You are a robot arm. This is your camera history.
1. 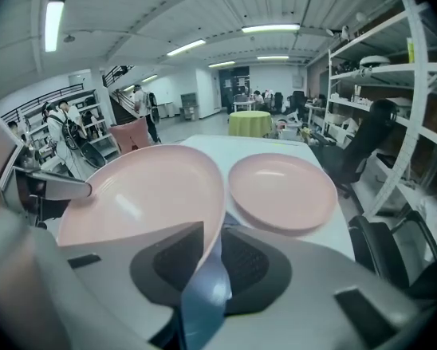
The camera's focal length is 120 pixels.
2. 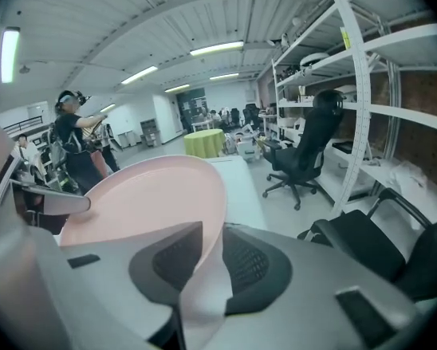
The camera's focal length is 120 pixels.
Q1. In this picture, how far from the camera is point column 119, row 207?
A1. Close to 154 mm.

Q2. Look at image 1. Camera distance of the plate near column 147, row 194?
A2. I'd say 158 mm.

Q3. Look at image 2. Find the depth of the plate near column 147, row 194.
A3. About 188 mm from the camera.

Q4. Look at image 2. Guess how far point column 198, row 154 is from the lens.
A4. I'd say 1626 mm.

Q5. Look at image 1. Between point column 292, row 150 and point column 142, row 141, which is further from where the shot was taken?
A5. Point column 142, row 141 is the more distant one.

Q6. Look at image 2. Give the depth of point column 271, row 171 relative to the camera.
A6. It's about 1928 mm away.

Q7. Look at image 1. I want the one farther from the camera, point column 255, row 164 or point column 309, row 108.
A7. I think point column 309, row 108.

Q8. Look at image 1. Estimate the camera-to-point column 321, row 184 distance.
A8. Depth: 257 mm.

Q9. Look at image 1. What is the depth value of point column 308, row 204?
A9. It's 233 mm away.

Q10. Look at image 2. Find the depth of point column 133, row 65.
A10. Looks like 2111 mm.

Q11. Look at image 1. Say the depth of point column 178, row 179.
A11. It's about 169 mm away.

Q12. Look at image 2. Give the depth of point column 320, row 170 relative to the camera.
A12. It's about 1021 mm away.

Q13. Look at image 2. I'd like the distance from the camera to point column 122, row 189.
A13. Approximately 172 mm.

